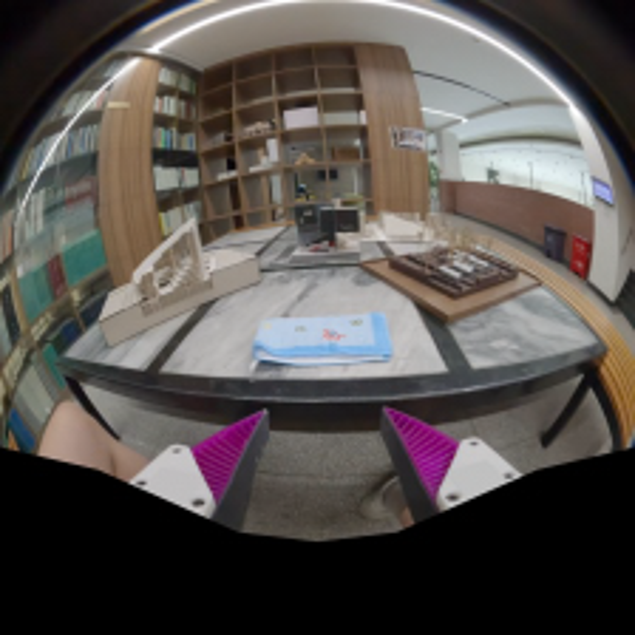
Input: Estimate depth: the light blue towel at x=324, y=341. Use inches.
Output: About 17.6 in from the camera.
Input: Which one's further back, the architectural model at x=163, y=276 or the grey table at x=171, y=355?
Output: the architectural model
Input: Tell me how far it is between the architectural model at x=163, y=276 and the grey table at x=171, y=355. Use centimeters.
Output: Around 35.9 cm.
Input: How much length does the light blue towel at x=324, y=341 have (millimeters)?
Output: That's around 251 mm.
